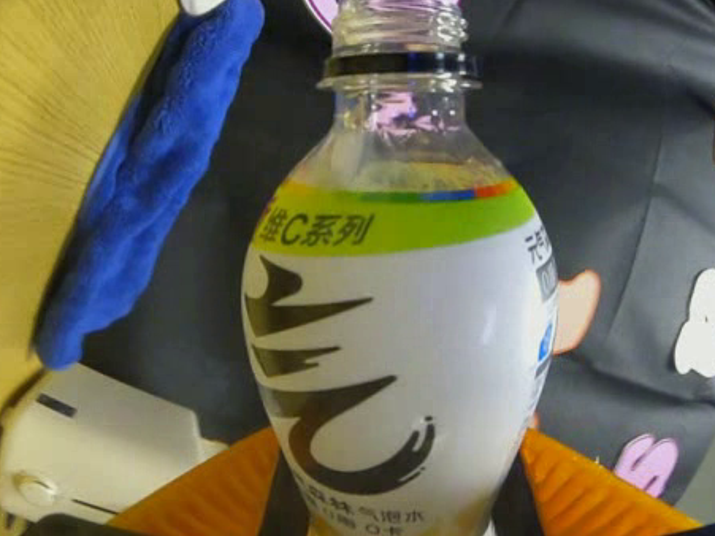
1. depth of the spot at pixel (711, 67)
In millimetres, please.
The camera is 832mm from the spot at pixel (711, 67).
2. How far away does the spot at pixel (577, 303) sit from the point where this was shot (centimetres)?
It's roughly 77.0cm from the lens.
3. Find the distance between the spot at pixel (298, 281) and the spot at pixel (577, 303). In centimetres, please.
It comes to 78.6cm.
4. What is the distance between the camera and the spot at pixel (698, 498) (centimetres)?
Estimated at 99.3cm.
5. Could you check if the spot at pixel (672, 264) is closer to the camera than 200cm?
yes
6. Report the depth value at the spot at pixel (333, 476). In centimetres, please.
8.7cm or so.
